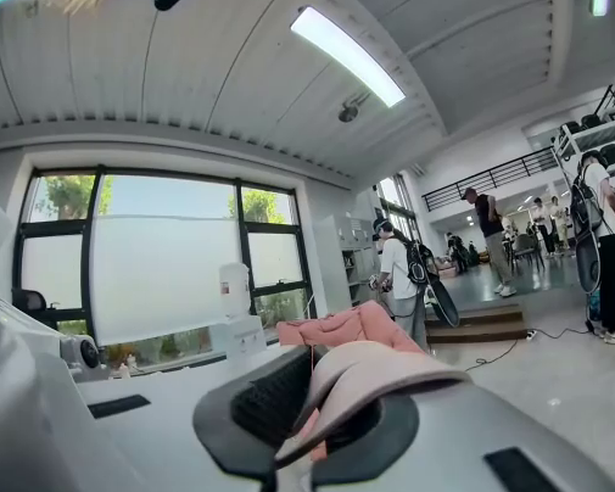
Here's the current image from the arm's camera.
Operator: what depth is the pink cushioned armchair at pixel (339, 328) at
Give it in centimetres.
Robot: roughly 99.4 cm
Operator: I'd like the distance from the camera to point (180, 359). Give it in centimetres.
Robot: roughly 159.9 cm
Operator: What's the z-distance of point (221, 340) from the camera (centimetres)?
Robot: roughly 190.2 cm
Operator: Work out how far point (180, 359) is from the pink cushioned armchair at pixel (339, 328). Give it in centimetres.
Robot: roughly 185.9 cm
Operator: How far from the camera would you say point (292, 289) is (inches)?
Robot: roughly 101.7 in
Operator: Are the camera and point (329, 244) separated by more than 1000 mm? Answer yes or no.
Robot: yes
